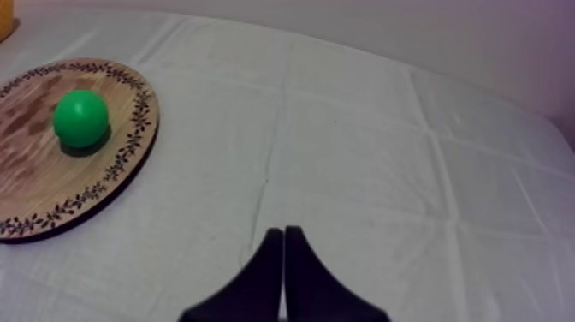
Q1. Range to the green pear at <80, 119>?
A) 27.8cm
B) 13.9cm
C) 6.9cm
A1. A) 27.8cm

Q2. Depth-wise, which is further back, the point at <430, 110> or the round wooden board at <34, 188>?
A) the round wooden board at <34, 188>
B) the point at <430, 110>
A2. B) the point at <430, 110>

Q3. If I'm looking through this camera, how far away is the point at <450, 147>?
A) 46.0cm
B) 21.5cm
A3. A) 46.0cm

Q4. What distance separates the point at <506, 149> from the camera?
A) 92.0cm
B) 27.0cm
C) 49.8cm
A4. C) 49.8cm

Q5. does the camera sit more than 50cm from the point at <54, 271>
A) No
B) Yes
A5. A) No

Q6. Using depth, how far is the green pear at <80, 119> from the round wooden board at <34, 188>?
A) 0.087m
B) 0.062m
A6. A) 0.087m

